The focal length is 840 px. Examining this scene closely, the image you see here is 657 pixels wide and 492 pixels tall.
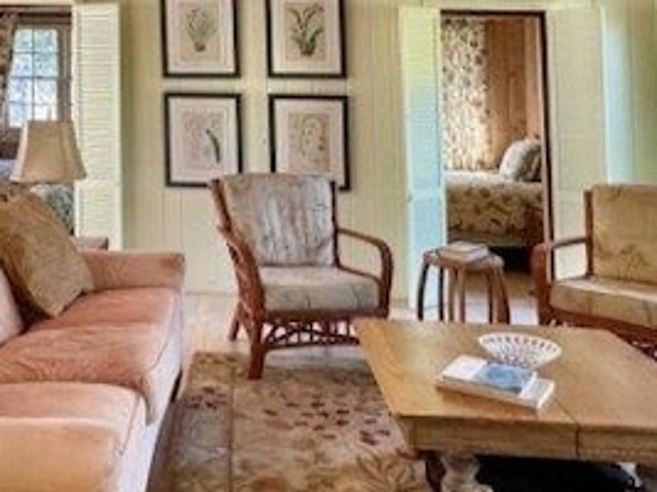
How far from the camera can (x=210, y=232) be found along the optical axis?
596 centimetres

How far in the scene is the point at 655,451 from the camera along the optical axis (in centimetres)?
234

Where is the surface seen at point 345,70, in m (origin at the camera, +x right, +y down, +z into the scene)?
(0.10, -1.24, 5.96)

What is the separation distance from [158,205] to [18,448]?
446 cm

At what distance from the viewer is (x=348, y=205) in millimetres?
6072

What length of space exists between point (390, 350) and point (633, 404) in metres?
0.79

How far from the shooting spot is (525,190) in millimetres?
7145

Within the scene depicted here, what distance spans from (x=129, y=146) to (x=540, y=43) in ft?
9.97

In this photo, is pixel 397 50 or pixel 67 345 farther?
pixel 397 50

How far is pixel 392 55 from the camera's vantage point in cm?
602

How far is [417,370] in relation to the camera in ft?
8.99

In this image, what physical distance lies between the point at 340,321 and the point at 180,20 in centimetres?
278

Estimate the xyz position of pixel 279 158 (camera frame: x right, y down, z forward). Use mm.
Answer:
(-368, -623, 5965)

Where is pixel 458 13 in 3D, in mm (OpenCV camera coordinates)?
(877, -1627, 6041)

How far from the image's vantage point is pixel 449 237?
22.8 feet

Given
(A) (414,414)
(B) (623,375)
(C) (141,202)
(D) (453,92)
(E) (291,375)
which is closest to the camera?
(A) (414,414)

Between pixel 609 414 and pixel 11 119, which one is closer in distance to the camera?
pixel 609 414

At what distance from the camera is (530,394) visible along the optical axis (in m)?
2.44

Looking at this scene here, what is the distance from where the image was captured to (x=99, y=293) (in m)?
3.44

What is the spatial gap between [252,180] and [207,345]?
37.0 inches

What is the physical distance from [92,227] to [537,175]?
3.98 meters

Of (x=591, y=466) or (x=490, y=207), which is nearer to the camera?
(x=591, y=466)

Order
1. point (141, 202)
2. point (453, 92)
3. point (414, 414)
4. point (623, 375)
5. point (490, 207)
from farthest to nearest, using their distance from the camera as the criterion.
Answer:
point (453, 92) → point (490, 207) → point (141, 202) → point (623, 375) → point (414, 414)
